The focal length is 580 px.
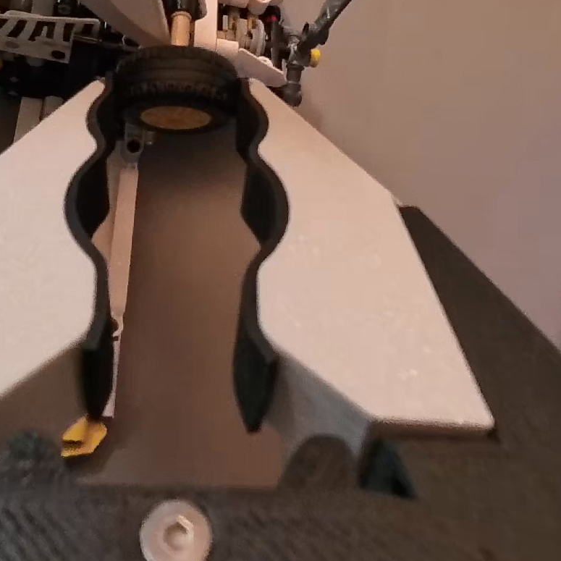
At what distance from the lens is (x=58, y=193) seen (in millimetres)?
89

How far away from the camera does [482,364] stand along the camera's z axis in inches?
3.08

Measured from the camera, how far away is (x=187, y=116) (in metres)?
0.13

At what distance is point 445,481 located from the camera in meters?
0.07

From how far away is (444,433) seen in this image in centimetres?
7.2

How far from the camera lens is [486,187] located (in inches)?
10.81

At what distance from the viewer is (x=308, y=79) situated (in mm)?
260

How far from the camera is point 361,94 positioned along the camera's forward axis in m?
0.27

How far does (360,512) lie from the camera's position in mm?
60
